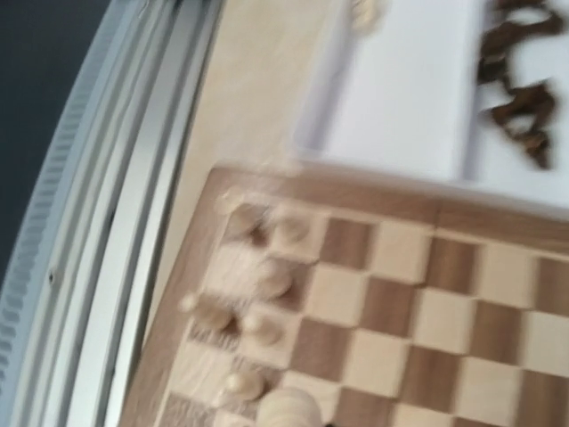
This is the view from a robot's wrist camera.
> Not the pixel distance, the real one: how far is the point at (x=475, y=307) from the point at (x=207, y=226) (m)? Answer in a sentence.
A string stretched from the point at (x=475, y=307) to the point at (x=207, y=226) would measure 0.162 metres.
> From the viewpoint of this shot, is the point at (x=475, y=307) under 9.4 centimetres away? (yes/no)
no
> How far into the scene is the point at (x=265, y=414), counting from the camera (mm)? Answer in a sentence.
Measured from the camera, the point at (x=265, y=414) is 112 millimetres away.
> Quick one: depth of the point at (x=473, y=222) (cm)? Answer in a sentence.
The range from the camera to the point at (x=473, y=222) is 24.4 centimetres.
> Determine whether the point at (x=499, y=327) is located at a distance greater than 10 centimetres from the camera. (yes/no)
yes
